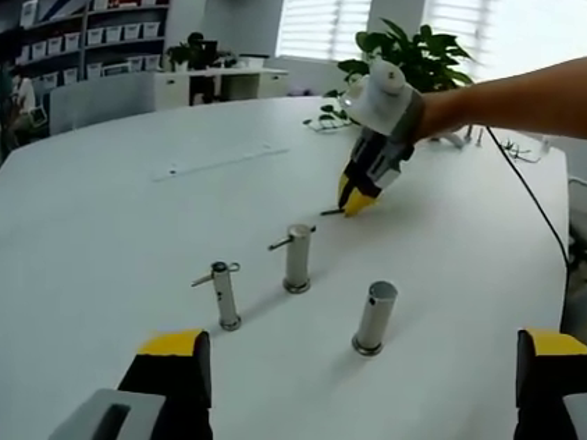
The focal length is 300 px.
**Question:** which is nearer, point (280,93) or point (355,270)
A. point (355,270)
B. point (280,93)
**Answer:** A. point (355,270)

**Question:** Depth of point (315,396) from the viewer?
A. 58.5 centimeters
B. 32.5 centimeters
C. 18.1 centimeters
**Answer:** C. 18.1 centimeters

**Question:** Depth to point (111,236), please.
A. 21.6 centimeters
B. 32.3 centimeters
**Answer:** B. 32.3 centimeters

**Question:** Estimate the distance that separates point (280,93) and point (315,396).
A. 485.8 centimeters
B. 242.1 centimeters
C. 343.0 centimeters
**Answer:** C. 343.0 centimeters

**Question:** Given point (174,116) and point (194,188), return the one closer to the camera.
A. point (174,116)
B. point (194,188)
**Answer:** B. point (194,188)

**Question:** How far is point (379,378) from me, looking through this camera?
A. 19.2 centimeters
B. 31.0 centimeters
C. 11.8 centimeters
D. 50.3 centimeters
**Answer:** A. 19.2 centimeters

